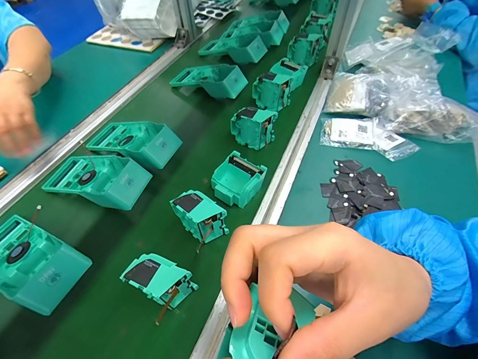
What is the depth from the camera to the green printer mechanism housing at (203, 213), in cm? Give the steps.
Edge pixels: (186, 191), (217, 237)
True size parallel to the image plane ≈ 8.4 cm
Apparent size = √((217 − 186)² + (237 − 191)²) = 55 px
Focal length ≈ 250 px
Distance from the camera = focal length × true size ÷ apparent size = 250 × 8.4 ÷ 55 = 38.2 cm
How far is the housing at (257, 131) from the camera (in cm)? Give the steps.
Edge pixels: (230, 128), (273, 128)
True size parallel to the image plane ≈ 8.5 cm
Apparent size = 273 − 230 = 43 px
Distance from the camera = focal length × true size ÷ apparent size = 250 × 8.5 ÷ 43 = 49.4 cm
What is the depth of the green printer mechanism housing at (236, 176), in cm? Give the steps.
Edge pixels: (247, 160), (224, 203)
True size parallel to the image plane ≈ 8.5 cm
Apparent size = √((247 − 224)² + (203 − 160)²) = 49 px
Distance from the camera = focal length × true size ÷ apparent size = 250 × 8.5 ÷ 49 = 43.4 cm
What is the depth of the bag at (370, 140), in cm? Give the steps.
Edge pixels: (322, 125), (419, 148)
True size parallel to the image plane ≈ 20.1 cm
Apparent size = √((419 − 322)² + (148 − 125)²) = 100 px
Distance from the camera = focal length × true size ÷ apparent size = 250 × 20.1 ÷ 100 = 50.2 cm
